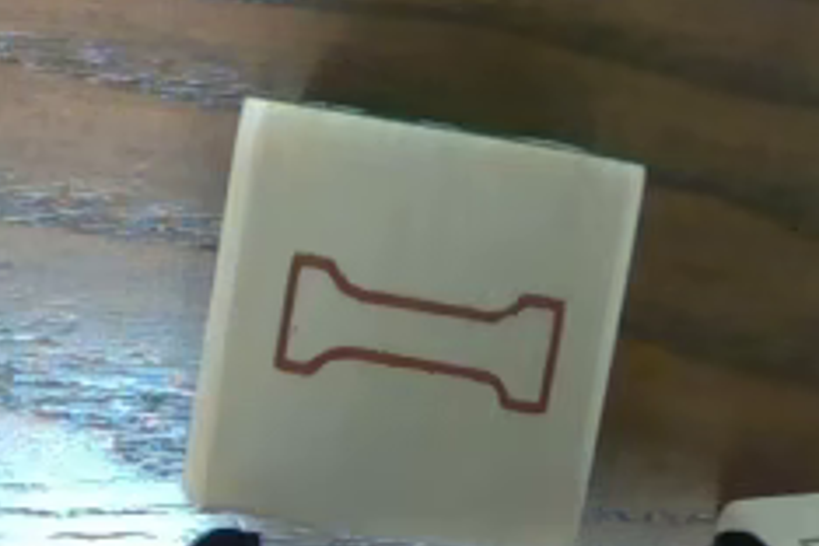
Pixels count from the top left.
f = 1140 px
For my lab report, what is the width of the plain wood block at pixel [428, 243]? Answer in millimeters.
It's about 28 mm across.

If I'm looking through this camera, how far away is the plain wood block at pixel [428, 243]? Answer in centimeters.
Estimated at 8.0 cm.

